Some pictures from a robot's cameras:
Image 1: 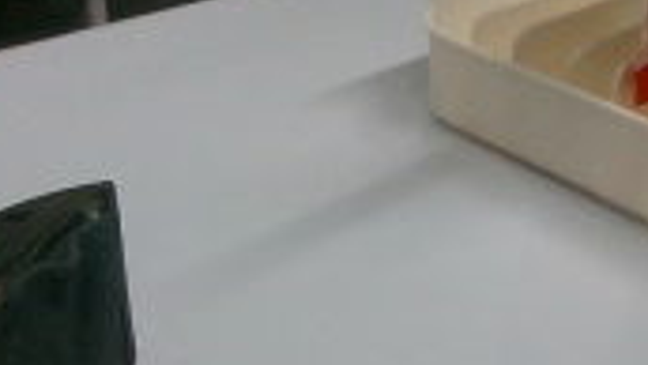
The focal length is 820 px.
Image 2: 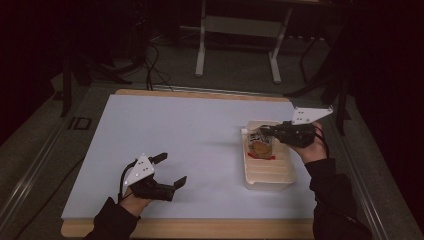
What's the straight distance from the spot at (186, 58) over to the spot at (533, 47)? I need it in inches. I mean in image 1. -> 8.1 inches
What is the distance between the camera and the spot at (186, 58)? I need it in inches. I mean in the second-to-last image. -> 18.6 inches
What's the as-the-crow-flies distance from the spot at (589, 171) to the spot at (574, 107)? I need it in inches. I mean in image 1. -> 1.2 inches
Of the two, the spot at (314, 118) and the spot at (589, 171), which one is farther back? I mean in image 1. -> the spot at (314, 118)
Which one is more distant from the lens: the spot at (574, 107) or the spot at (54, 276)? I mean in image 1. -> the spot at (574, 107)
